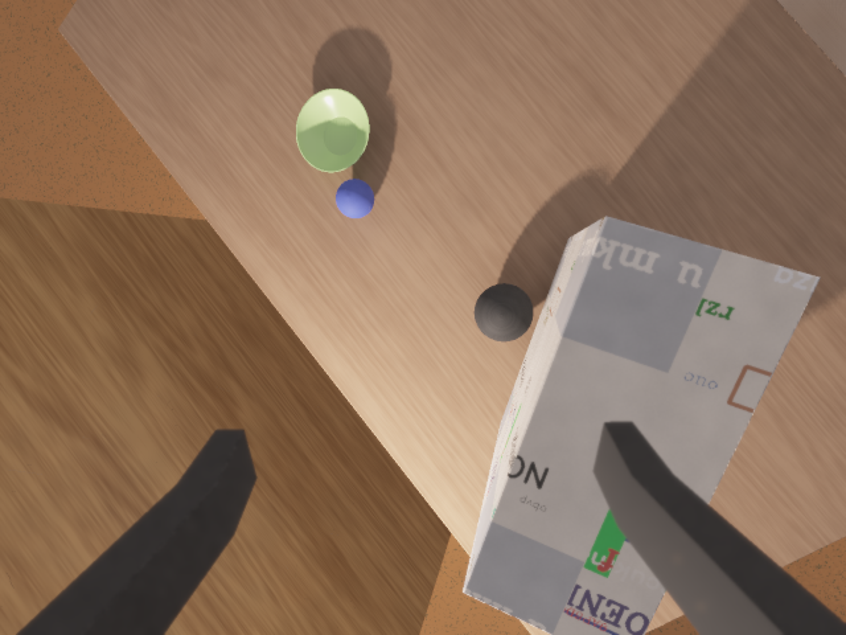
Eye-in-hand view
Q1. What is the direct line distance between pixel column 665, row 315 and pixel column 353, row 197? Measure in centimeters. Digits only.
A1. 33.0

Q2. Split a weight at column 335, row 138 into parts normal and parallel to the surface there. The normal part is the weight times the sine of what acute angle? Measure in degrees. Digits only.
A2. 90

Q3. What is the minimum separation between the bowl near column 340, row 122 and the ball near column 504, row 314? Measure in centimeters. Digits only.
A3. 18.6

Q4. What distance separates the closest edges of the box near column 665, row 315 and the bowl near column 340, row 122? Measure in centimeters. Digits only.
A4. 22.1

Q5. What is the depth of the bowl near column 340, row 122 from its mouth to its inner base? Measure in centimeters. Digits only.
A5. 2.0

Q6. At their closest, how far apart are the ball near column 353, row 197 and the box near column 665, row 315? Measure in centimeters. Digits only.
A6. 19.8

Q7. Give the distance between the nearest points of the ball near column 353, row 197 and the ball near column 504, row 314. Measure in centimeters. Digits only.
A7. 14.5

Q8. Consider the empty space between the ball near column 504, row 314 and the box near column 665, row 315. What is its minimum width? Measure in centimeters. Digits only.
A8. 0.7

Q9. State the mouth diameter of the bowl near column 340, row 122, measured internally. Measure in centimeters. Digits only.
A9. 8.0

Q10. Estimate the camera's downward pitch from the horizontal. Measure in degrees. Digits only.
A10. 74

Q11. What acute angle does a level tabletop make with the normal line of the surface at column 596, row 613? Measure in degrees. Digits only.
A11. 90

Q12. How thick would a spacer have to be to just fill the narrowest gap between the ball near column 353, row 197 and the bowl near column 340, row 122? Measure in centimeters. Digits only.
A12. 1.1

